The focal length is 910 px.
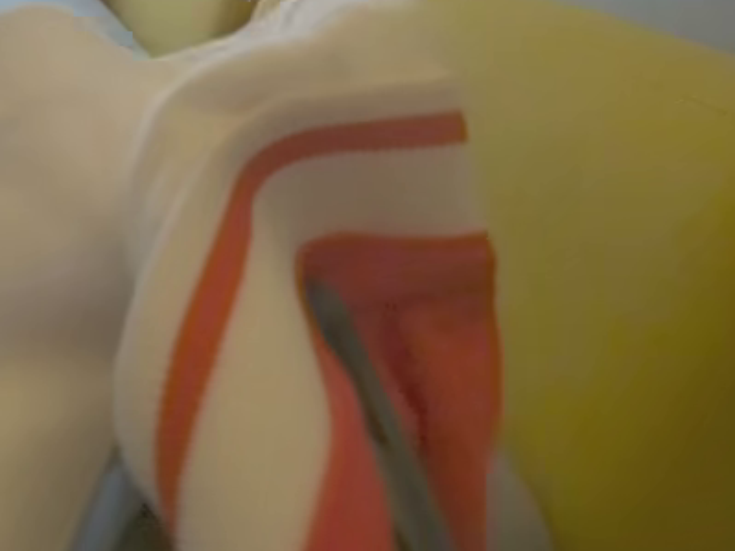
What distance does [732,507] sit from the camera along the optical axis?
0.71 metres

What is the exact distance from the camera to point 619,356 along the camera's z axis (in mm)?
735

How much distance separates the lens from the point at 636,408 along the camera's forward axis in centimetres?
71.8

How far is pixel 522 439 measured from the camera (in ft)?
2.65

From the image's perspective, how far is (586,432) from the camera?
0.76m

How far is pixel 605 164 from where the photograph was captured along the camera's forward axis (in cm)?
77.3

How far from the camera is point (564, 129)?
82.3 cm
